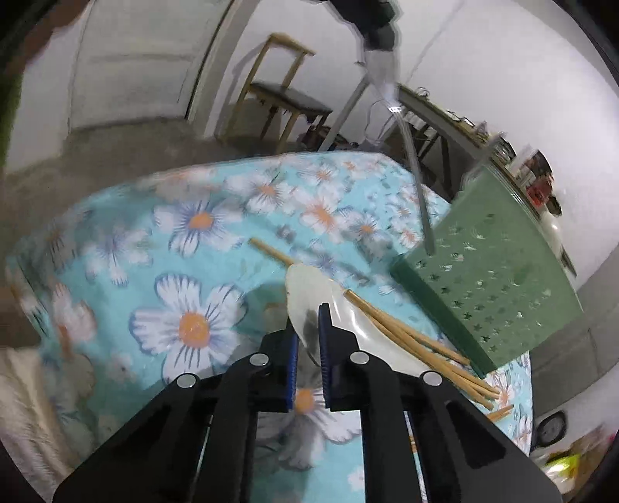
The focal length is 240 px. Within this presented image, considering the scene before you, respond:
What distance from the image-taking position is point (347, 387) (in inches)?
2.67

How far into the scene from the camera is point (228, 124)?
1189mm

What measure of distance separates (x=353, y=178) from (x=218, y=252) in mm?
235

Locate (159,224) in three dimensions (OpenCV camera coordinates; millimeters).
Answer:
(-94, -20, 130)

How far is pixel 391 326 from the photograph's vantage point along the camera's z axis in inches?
6.52

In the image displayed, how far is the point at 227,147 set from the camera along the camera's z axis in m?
1.182

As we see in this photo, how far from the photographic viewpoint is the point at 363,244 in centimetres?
22.8

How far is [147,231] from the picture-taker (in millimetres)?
123

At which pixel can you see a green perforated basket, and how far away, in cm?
(495,279), 16.3 cm

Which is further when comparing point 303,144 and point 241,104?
point 303,144

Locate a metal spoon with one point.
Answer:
(420,192)

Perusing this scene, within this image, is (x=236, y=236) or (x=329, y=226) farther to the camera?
(x=329, y=226)

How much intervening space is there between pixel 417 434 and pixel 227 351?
3.62 inches

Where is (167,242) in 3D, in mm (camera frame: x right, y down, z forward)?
(-84, -8, 126)

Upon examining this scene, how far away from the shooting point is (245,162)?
0.229 metres

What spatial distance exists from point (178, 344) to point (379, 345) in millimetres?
121

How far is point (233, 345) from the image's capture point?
0.364 feet

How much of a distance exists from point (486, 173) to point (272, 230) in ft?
0.590

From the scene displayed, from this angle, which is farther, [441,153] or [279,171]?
[441,153]
